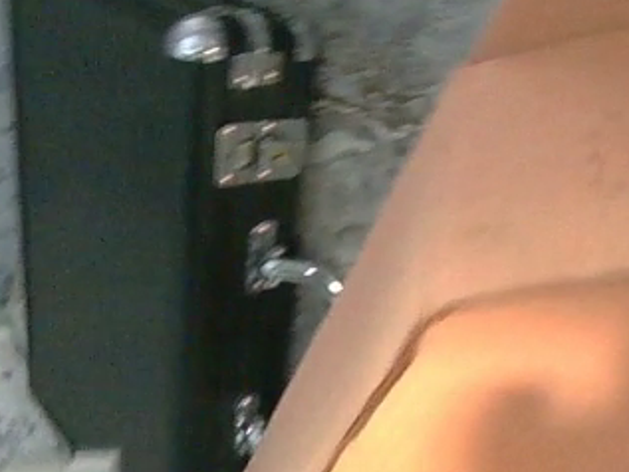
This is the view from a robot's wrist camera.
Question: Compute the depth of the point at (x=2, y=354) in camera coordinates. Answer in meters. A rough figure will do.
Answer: 0.84 meters.

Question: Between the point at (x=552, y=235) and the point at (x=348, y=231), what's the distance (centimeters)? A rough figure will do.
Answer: 29 centimeters.

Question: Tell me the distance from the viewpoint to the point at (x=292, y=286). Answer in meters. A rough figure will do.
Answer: 0.38 meters.

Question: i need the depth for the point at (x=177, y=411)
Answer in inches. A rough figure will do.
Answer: 15 inches.

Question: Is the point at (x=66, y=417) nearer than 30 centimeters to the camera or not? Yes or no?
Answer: No.

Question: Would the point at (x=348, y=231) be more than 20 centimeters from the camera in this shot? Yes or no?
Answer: Yes.

